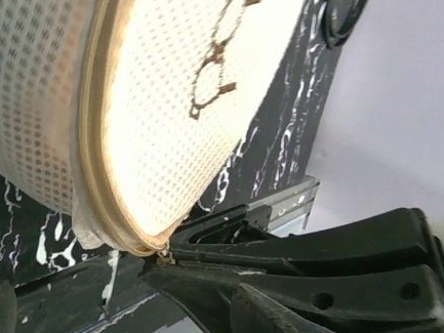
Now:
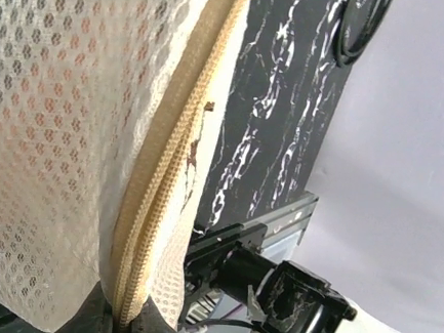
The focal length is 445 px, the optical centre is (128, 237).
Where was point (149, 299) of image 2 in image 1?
moved
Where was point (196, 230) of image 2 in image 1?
[203, 206]
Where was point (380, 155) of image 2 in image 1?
[376, 132]
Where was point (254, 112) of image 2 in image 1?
hidden
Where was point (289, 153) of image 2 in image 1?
[288, 133]
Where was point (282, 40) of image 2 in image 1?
hidden
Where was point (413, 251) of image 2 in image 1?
hidden
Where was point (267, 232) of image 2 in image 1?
[272, 213]
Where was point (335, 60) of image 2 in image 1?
[325, 42]
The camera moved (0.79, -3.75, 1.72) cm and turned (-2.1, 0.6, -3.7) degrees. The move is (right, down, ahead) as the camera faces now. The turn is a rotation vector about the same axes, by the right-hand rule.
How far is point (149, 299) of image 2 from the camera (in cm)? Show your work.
Match in image 1: it moved, so can't triangulate
Depth by eye: about 12.2 cm
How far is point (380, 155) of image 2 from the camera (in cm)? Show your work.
Match in image 1: (376, 132)
Lens distortion: small
Without the rotation = (376, 132) rotated by (2.1, -0.6, 3.7) degrees = (379, 132)
Parallax in y = 132 - 155 = -23 px
Pixels from centre = 132 - 237 = -105 px
Depth = (focal length * move down - pixels from centre * move ahead) / parallax = (445 * (-3.75) - (-105) * 1.72) / (-23) = (-1668.75 - (-180.6)) / (-23) = -1488.15 / (-23) = 64.7 cm
